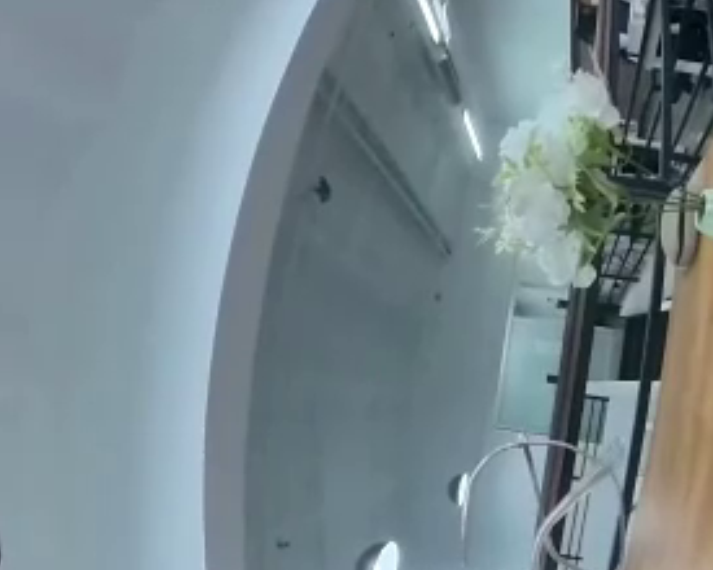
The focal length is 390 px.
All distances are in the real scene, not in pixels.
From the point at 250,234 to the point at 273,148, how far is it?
0.355 metres

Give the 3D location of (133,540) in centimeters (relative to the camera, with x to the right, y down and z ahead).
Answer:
(-108.6, 101.2, 152.9)

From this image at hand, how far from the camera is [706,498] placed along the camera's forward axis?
0.320 metres

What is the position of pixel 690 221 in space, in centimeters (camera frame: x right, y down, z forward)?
(57.8, -16.7, 58.0)

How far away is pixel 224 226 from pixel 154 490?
1.072m

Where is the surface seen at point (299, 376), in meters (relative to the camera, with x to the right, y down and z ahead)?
(-0.534, 0.802, 3.646)

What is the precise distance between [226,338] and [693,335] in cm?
146.2

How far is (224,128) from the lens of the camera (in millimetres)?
1790

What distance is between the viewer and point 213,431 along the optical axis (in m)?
1.449

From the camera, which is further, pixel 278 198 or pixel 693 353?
pixel 278 198

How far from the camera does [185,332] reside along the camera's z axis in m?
1.578

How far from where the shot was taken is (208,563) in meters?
1.332

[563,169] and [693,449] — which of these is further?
[693,449]

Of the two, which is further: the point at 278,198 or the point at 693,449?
the point at 278,198

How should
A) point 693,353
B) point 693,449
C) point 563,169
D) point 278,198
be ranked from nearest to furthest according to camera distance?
point 563,169, point 693,449, point 693,353, point 278,198

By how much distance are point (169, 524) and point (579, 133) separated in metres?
1.827

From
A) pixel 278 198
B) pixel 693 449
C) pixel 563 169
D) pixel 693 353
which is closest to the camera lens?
pixel 563 169

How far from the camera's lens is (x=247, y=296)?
1.615 meters

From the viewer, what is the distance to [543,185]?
0.747 feet

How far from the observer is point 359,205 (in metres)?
4.434

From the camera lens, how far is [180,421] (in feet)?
4.919

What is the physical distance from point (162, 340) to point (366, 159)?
331.9 cm

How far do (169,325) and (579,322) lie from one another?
1.492 meters
